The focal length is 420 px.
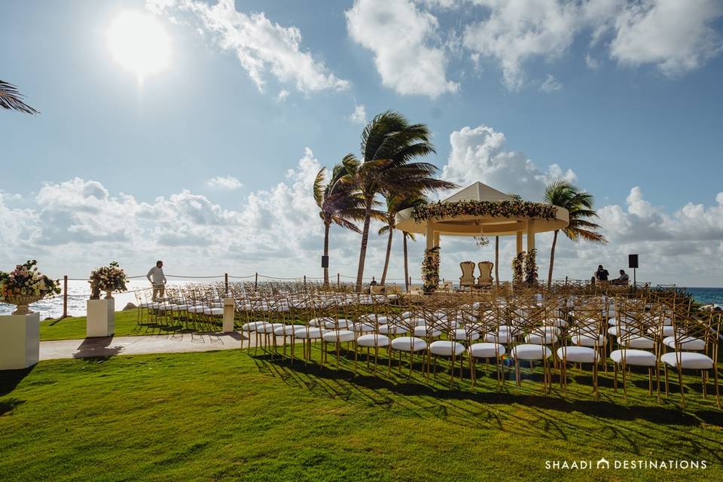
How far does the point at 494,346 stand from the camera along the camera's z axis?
538 cm

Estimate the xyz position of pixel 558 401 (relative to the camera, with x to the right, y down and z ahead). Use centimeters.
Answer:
(231, 188, 488)

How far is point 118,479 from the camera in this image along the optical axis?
126 inches

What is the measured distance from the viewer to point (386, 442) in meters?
3.75

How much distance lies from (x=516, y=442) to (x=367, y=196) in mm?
16023

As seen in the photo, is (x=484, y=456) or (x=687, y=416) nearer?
(x=484, y=456)

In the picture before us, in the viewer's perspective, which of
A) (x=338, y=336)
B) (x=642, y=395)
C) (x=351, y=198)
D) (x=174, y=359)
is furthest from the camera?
(x=351, y=198)

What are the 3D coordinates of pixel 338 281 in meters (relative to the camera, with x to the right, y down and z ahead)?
(-1.17, 2.04, 21.14)

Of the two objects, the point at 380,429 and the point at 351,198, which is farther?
the point at 351,198

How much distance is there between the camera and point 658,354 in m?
4.75

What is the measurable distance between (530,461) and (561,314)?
251 inches

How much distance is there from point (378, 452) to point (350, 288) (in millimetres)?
15602

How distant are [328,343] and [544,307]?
15.7 ft

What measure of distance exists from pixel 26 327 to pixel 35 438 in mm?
3925

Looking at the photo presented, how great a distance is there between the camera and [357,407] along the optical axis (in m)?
4.75

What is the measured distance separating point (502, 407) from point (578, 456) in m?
1.26

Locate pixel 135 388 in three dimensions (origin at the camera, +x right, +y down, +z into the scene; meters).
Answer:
(-3.06, 2.00, 5.65)

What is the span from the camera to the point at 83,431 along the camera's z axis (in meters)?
4.19

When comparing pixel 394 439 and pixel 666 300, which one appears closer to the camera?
pixel 394 439

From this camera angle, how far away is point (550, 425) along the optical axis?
413 centimetres

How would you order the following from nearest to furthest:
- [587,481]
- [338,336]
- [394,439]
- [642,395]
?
[587,481] → [394,439] → [642,395] → [338,336]

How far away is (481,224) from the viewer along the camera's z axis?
1962cm

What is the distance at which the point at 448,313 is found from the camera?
5.84 metres
